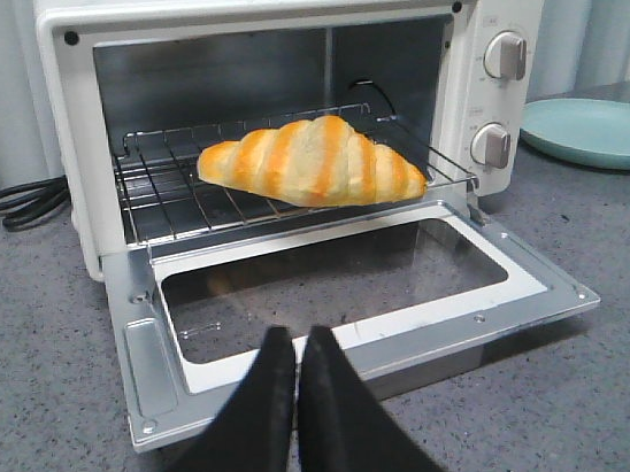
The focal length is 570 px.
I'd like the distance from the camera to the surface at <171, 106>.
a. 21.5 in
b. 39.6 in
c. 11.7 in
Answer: a.
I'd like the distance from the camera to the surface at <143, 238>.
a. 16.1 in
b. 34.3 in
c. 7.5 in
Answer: a.
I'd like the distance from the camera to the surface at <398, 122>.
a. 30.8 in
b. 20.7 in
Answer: b.
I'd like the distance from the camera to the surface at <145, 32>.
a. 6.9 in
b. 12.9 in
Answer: b.
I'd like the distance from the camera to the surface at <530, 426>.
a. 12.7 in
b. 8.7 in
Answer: a.
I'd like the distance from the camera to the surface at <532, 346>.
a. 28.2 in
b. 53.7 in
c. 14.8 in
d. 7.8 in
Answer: c.
